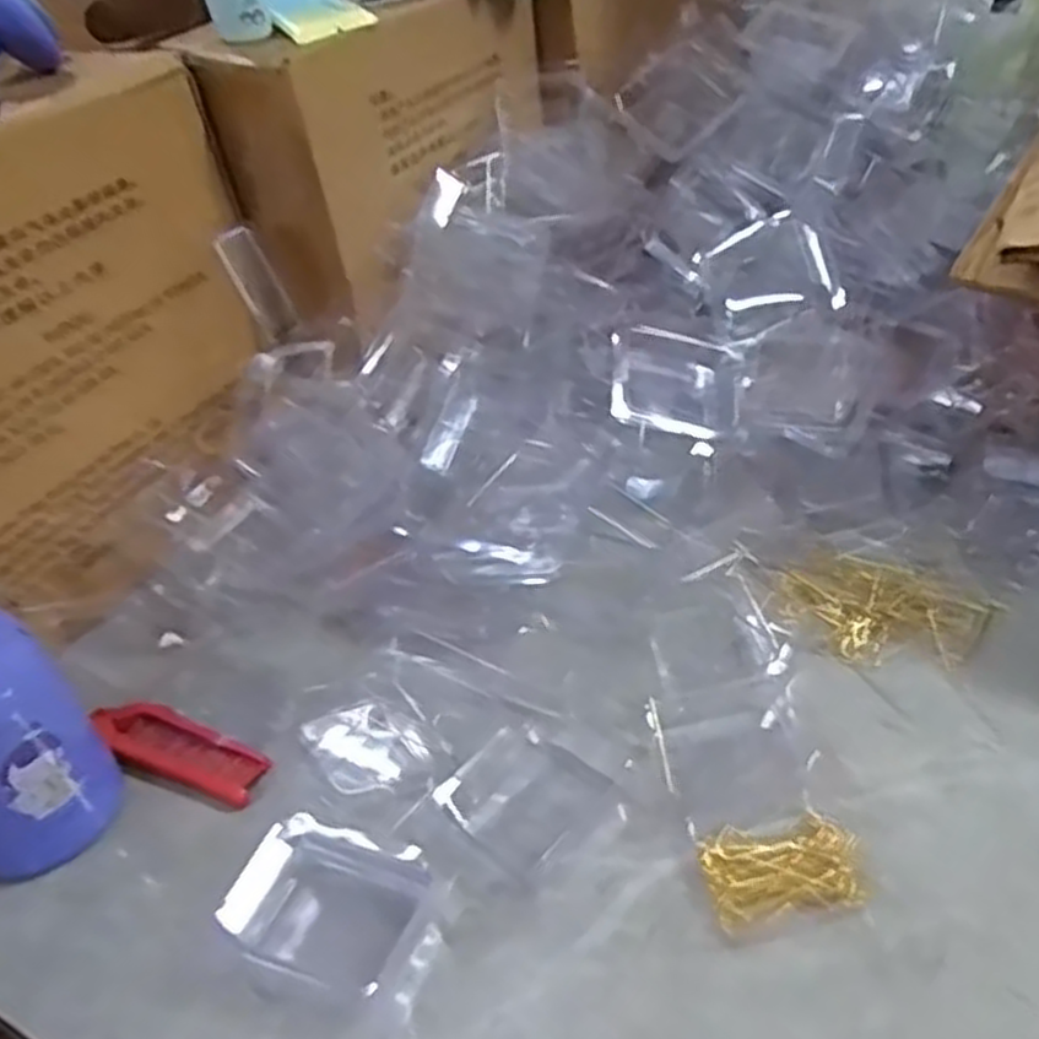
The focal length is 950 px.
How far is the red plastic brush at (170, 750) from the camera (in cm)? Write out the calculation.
Opposite edges: (91, 712), (261, 781)
Actual span across the view ≈ 9.6 cm
Span in pixels = √((261 - 91)² + (781 - 712)²) = 183 px
Distance = focal length × actual span / span in pixels = 950 × 9.6 / 183 = 49.8 cm
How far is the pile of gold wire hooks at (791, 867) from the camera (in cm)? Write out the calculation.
Opposite edges: (704, 887), (859, 848)
Actual span across the view ≈ 7.2 cm
Span in pixels = √((859 - 704)² + (887 - 848)²) = 160 px
Distance = focal length × actual span / span in pixels = 950 × 7.2 / 160 = 42.8 cm
